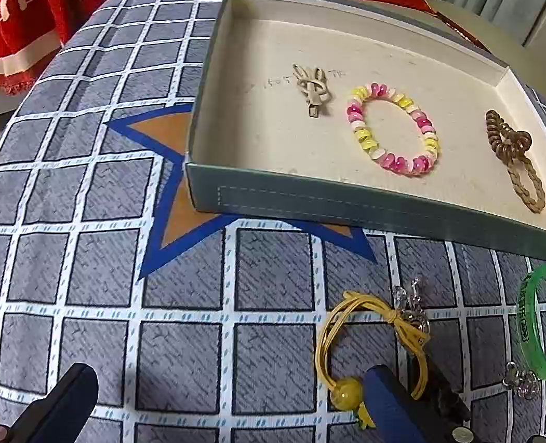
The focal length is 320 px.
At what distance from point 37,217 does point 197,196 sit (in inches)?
3.55

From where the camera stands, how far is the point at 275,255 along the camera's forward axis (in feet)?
0.46

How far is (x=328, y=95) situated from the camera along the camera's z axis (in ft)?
0.64

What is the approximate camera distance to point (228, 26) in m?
0.21

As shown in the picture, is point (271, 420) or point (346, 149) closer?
point (271, 420)

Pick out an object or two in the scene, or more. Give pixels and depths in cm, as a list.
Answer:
- tray (330,213): 14.2 cm

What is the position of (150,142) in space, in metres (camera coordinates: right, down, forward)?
(-0.065, -0.045, 0.164)

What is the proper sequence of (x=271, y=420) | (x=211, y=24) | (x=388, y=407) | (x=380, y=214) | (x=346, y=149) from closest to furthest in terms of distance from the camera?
(x=388, y=407) → (x=271, y=420) → (x=380, y=214) → (x=346, y=149) → (x=211, y=24)

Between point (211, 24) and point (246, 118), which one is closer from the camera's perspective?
point (246, 118)

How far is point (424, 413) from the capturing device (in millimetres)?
71

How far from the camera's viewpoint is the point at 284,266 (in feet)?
0.46

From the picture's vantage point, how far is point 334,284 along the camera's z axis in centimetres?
13.9

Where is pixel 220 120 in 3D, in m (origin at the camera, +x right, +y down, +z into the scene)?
(-0.027, -0.056, 0.168)

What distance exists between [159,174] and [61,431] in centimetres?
12.5

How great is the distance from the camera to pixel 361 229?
0.15m

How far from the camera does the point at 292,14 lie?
239 mm

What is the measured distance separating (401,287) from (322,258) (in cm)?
4.2

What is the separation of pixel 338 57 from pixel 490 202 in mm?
149
